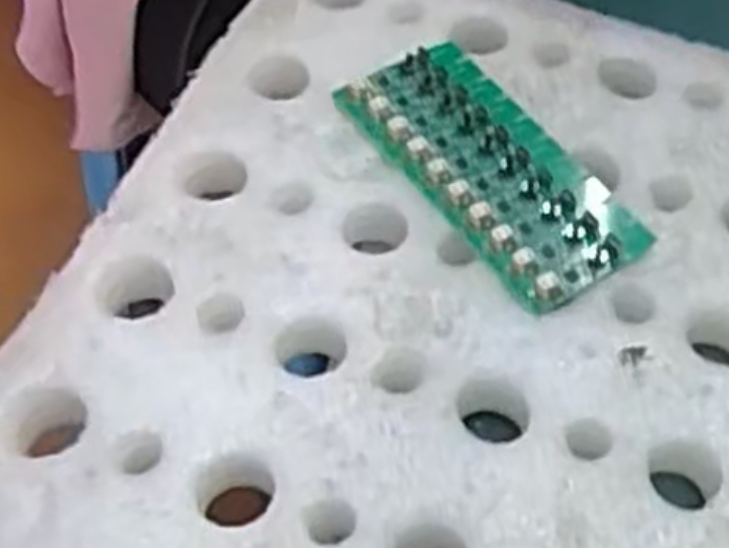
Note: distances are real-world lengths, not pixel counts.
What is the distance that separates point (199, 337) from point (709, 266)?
0.20 meters

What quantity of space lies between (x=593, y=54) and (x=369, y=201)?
0.13m

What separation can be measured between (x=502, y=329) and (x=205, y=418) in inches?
4.38

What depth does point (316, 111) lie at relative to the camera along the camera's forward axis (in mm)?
498

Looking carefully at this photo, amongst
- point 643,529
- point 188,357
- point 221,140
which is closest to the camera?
point 643,529

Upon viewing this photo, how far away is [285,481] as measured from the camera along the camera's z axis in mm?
398

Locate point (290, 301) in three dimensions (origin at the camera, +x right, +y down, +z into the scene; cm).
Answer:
(-2.7, 1.0, 44.1)

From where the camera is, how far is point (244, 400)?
0.41 metres

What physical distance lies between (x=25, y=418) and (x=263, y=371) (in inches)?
3.23

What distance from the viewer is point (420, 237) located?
1.505ft

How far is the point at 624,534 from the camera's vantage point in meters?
0.38

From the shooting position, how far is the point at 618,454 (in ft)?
1.30

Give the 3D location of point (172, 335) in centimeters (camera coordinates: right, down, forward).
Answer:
(-6.9, 2.2, 43.2)

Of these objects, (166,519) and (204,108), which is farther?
(204,108)

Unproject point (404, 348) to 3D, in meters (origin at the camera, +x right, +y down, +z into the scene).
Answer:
(0.015, 0.027, 0.427)

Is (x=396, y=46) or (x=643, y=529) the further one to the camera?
(x=396, y=46)

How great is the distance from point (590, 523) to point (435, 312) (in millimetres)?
99

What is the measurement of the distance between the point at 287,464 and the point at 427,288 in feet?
0.29

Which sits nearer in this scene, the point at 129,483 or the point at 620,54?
the point at 129,483

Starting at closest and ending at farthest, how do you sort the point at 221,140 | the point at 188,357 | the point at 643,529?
the point at 643,529 → the point at 188,357 → the point at 221,140

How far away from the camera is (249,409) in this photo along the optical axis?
41.1cm

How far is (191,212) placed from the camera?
467 millimetres

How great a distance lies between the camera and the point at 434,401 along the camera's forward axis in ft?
1.35
